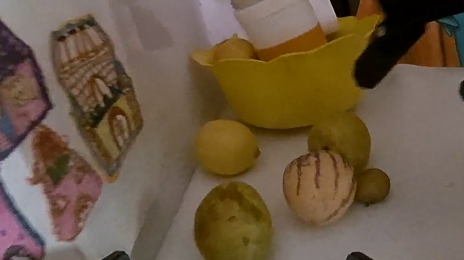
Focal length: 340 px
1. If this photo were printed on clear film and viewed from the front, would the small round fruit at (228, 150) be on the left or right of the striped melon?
Left.
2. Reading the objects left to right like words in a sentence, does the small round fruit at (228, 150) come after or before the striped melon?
Before.
